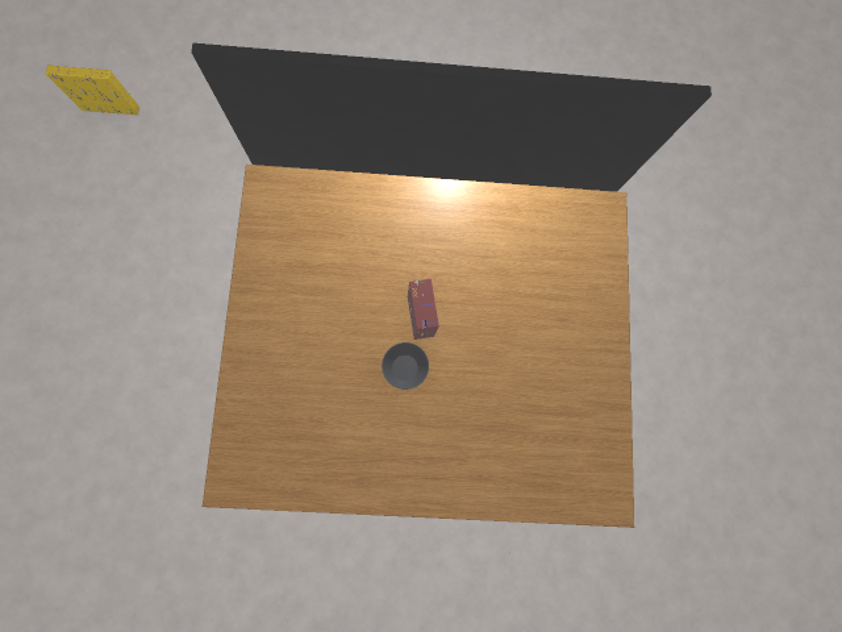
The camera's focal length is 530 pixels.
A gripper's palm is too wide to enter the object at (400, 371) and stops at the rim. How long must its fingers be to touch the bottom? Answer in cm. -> 4.6
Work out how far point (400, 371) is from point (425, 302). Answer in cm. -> 19.8
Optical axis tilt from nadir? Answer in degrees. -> 12
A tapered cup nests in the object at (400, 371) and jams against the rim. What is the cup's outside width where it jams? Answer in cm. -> 10.0
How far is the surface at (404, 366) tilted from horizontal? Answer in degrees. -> 0
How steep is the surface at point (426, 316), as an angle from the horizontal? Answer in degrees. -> 0
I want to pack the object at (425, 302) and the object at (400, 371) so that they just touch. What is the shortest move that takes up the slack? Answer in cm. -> 1.6
